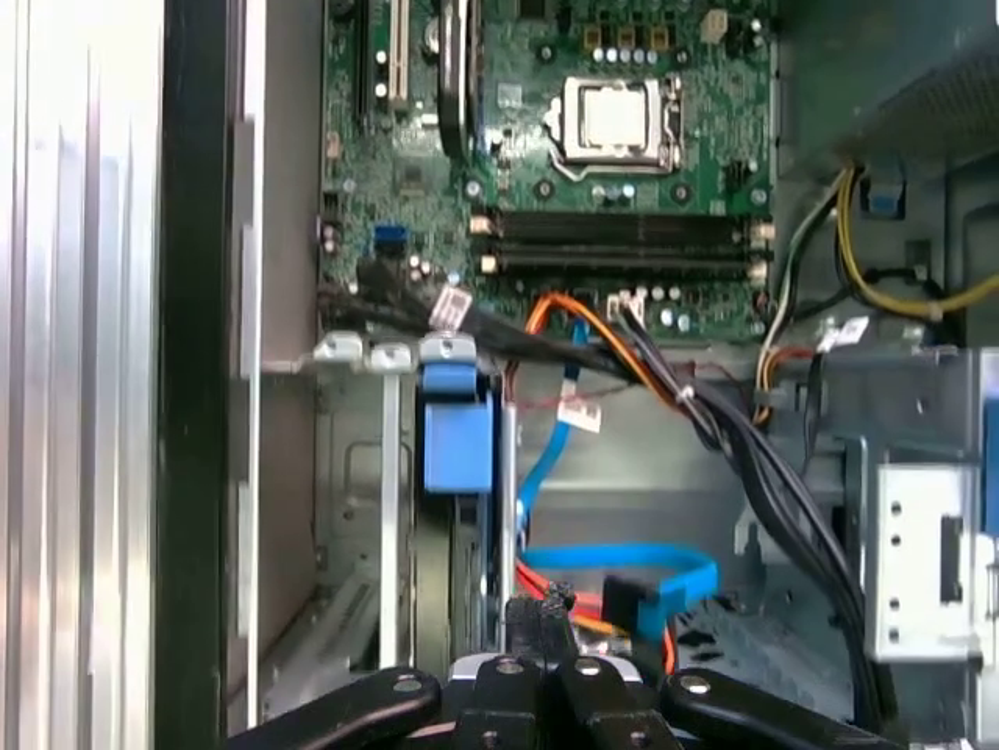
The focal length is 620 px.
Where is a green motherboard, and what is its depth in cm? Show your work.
Position in the image: (590, 164)
Edges: (322, 171), (770, 171)
Apparent size = 770 − 322 = 448 px
Actual size ≈ 24.5 cm
Distance = focal length × actual size ÷ apparent size = 620 × 24.5 ÷ 448 = 33.9 cm
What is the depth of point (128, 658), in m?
0.35
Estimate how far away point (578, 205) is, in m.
0.34
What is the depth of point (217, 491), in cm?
17.5
